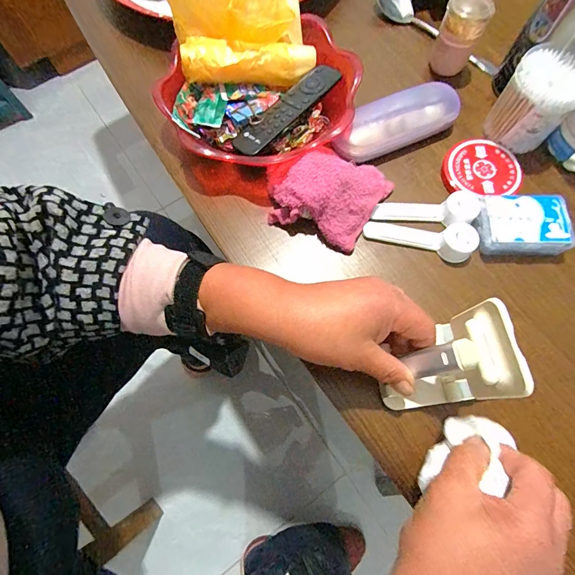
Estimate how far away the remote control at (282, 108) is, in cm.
38.0
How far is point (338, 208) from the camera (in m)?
0.34
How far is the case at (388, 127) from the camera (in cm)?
38.3
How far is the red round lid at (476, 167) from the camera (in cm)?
37.6
